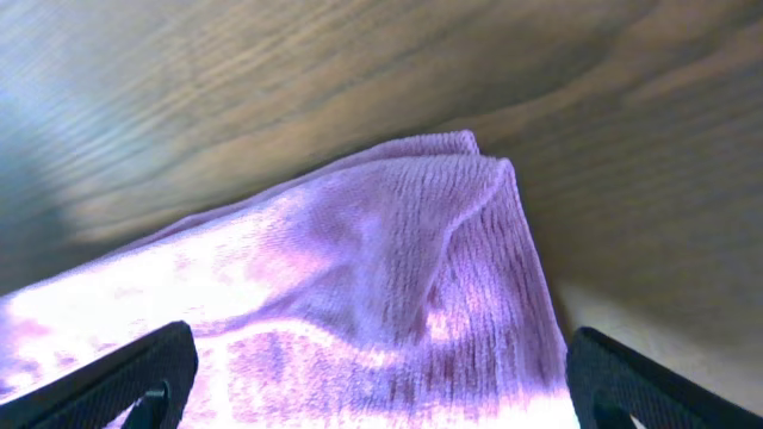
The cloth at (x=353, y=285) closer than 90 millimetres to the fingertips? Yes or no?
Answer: Yes.
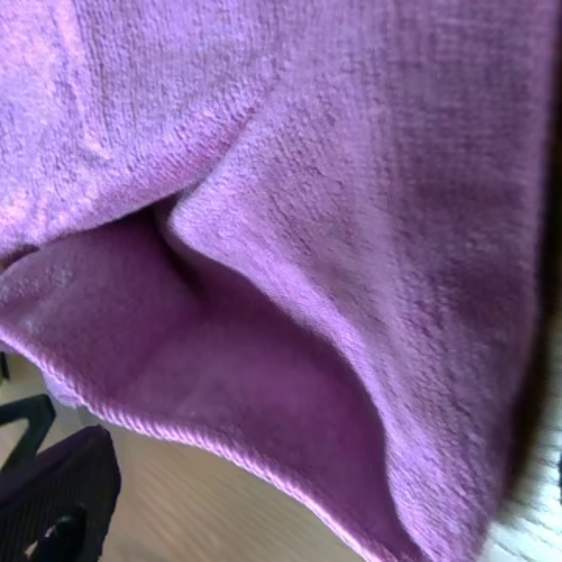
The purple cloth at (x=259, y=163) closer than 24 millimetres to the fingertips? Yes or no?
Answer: No.
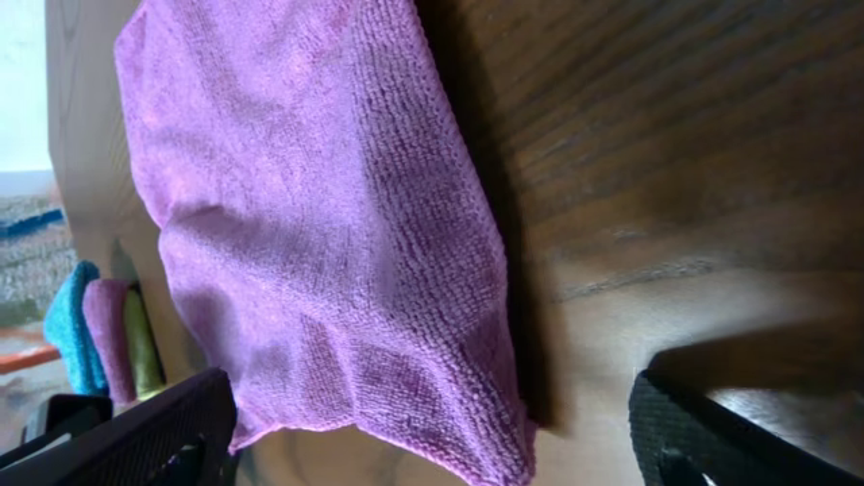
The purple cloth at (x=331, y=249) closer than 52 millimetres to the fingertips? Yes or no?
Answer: No.
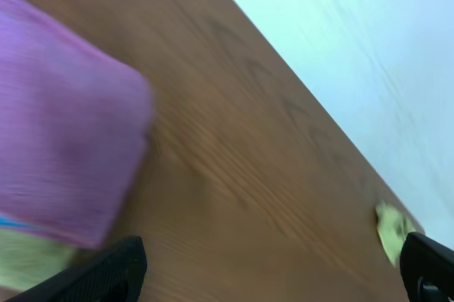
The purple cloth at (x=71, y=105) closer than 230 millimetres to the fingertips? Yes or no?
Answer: Yes.
